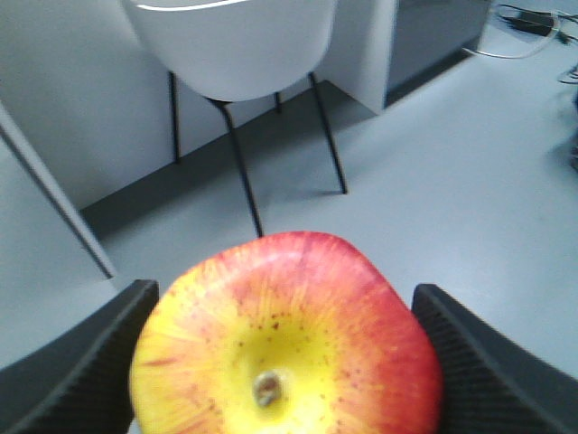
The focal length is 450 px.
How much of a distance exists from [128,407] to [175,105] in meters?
1.449

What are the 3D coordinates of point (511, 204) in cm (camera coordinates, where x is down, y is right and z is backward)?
(0.7, 74.2, -148.4)

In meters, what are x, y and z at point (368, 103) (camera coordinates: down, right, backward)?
(-0.409, 0.336, -1.840)

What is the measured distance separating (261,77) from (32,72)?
594 mm

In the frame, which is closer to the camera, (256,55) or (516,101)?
(256,55)

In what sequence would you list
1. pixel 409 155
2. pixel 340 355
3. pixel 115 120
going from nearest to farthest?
1. pixel 340 355
2. pixel 115 120
3. pixel 409 155

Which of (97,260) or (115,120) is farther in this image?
(115,120)

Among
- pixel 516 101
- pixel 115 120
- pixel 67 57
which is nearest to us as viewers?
pixel 67 57

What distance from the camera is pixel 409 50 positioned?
170.0 cm

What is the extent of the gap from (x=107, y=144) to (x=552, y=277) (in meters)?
1.414

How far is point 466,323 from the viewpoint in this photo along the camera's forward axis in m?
0.097

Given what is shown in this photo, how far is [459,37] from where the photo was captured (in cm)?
189.7

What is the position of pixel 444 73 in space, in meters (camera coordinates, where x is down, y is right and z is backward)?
(-0.562, 0.686, -1.952)

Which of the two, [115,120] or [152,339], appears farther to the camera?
[115,120]

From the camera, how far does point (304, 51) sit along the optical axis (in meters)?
1.090

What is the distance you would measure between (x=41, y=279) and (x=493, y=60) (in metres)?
1.986

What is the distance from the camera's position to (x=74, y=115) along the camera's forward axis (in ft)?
4.275

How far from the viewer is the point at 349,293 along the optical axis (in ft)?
0.341

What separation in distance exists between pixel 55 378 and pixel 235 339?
1.38 inches

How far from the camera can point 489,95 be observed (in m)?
1.847

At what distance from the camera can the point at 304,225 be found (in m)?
1.461

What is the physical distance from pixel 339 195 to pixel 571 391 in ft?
4.833

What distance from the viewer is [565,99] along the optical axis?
1.810 meters
